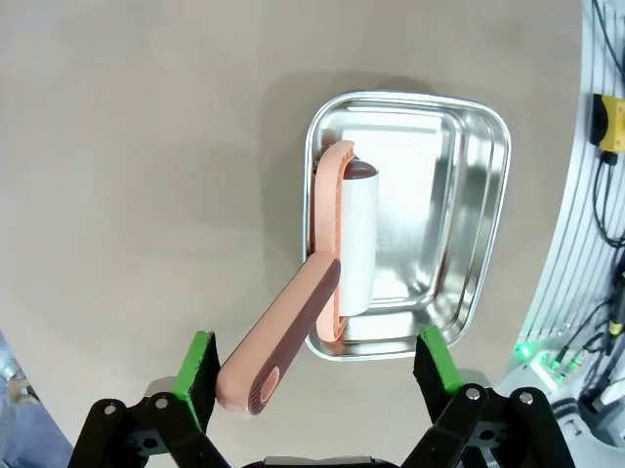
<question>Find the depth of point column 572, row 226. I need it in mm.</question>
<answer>~453 mm</answer>
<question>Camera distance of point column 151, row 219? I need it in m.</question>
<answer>~0.253 m</answer>
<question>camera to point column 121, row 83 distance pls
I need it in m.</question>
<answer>~0.208 m</answer>
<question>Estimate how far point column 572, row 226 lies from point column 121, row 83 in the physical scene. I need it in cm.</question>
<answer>~60.5 cm</answer>
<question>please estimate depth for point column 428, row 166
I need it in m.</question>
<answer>~0.250 m</answer>
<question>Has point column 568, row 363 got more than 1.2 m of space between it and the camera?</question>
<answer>no</answer>
